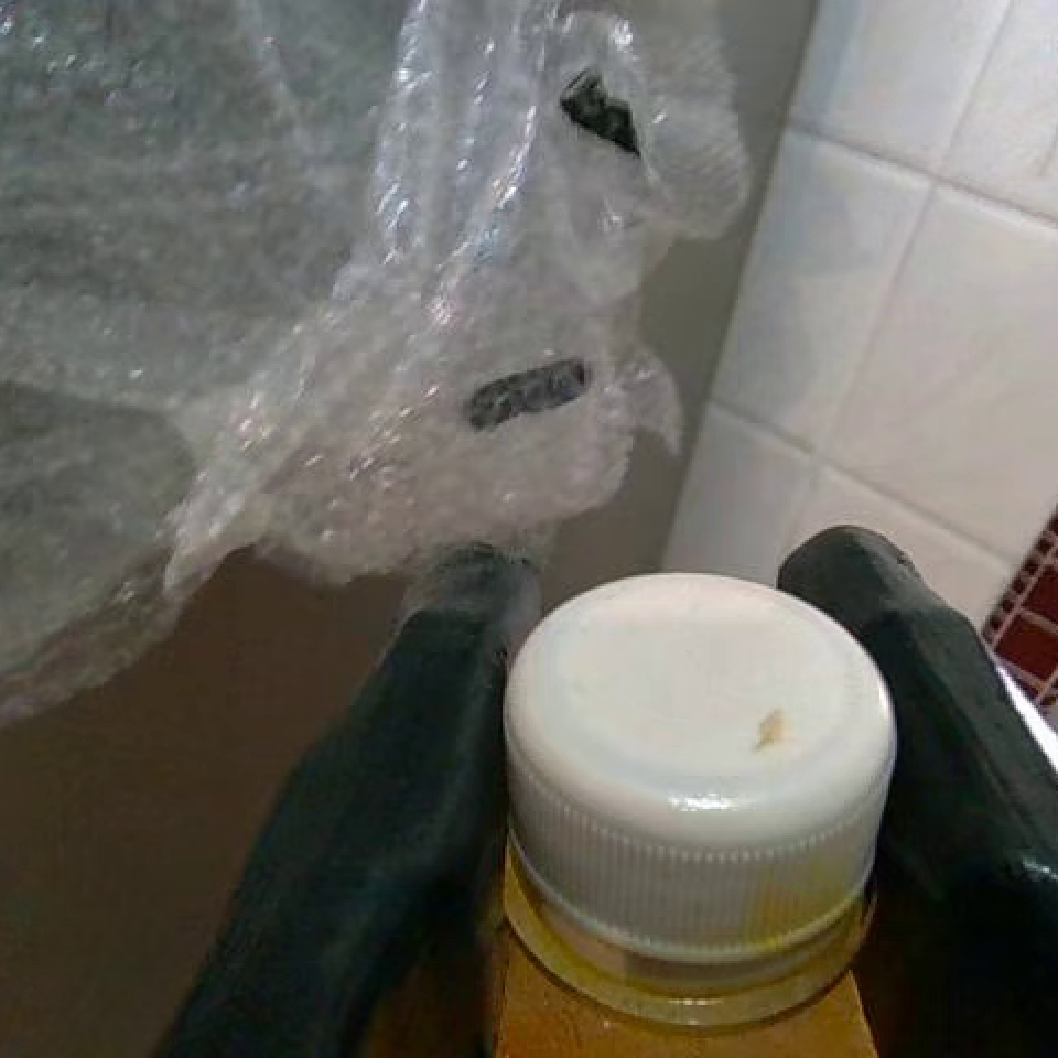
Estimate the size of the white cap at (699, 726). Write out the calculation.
Actual span ≈ 2.9 cm
Edges: (699, 576), (699, 962)
Span in pixels = 962 - 576 = 386 px
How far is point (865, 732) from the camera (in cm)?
6.2
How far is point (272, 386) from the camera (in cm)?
24.7
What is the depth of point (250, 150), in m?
0.22
